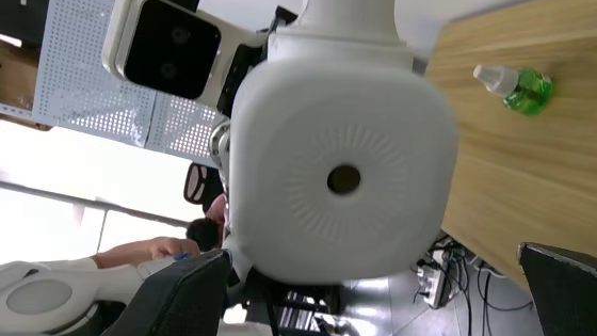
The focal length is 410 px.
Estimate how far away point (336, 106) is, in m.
0.091
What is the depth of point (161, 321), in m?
0.067
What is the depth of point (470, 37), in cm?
59.7
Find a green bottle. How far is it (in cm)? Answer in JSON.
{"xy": [525, 90], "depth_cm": 41.9}
